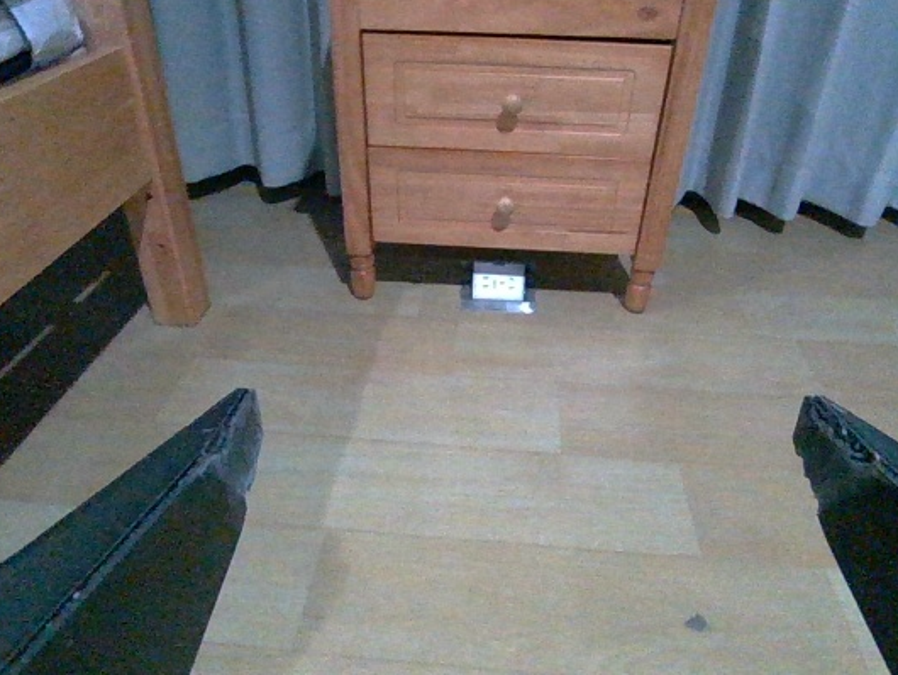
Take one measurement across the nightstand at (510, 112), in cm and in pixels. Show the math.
Actual size ≈ 44.8 cm
Opposite edges: (335, 104), (691, 122)
Size in the image = sqrt((691 - 335)^2 + (122 - 104)^2) = 356 px
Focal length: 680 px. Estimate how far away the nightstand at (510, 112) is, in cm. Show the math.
Distance = focal length * actual size / size in the image = 680 * 44.8 / 356 = 85.6 cm
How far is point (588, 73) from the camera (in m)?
0.84
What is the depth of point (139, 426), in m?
0.80
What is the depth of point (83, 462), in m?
0.74
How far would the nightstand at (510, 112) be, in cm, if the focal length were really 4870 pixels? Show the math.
Distance = focal length * actual size / size in the image = 4870 * 44.8 / 356 = 612.9 cm
